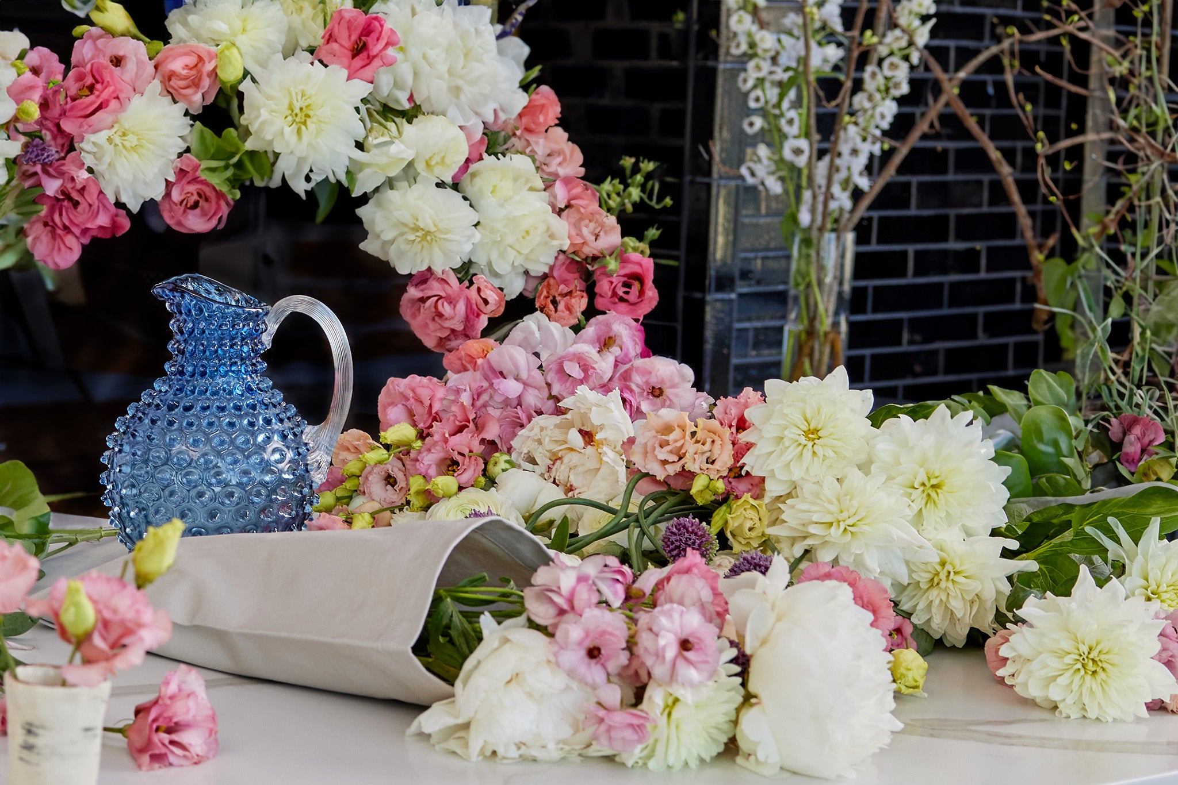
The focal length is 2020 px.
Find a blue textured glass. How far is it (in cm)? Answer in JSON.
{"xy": [209, 428], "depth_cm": 169.8}
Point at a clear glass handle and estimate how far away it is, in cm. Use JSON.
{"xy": [343, 377], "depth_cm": 181.8}
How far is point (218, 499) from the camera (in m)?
1.704
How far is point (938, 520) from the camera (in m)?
1.609
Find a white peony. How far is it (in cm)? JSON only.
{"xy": [510, 700], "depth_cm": 139.5}
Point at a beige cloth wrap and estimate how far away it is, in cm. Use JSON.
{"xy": [329, 599], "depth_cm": 151.7}
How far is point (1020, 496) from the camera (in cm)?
176.7
